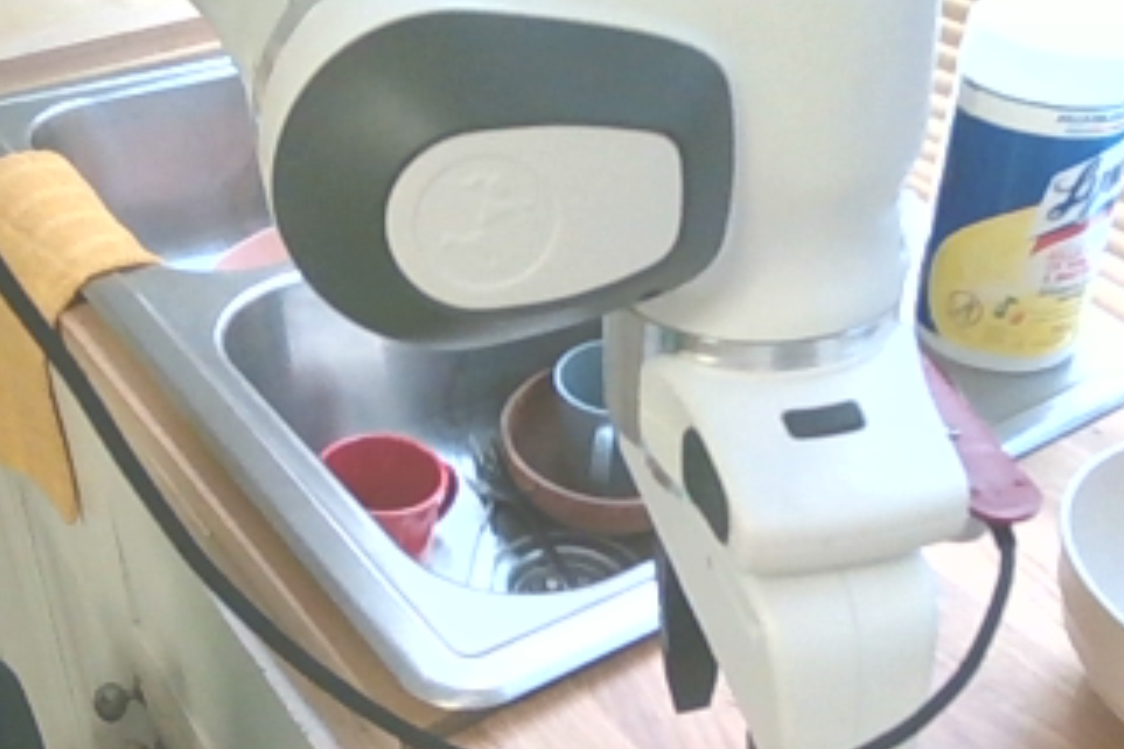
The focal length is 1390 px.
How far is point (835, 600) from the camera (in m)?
0.36
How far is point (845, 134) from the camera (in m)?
0.34
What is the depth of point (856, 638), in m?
0.36
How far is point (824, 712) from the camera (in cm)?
37.0
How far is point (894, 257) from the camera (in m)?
0.38
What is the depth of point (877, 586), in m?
0.36
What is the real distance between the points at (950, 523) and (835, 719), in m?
0.06
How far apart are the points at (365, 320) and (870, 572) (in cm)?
14.7
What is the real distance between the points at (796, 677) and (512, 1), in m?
0.18
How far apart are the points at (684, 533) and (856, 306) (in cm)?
11.6
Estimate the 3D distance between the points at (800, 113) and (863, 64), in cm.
1.8
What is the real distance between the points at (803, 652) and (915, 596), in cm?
3.3
